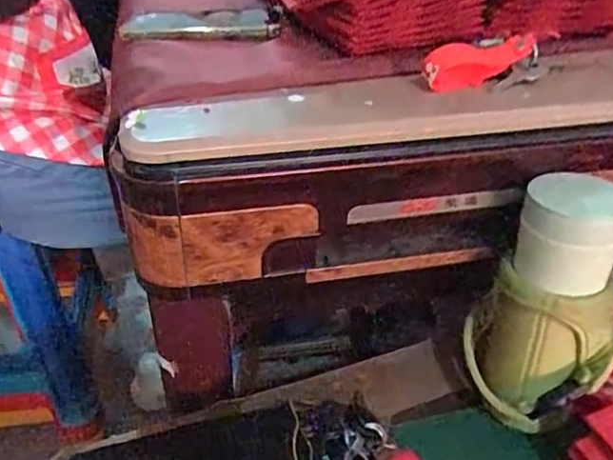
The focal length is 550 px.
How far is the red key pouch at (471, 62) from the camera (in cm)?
43.2
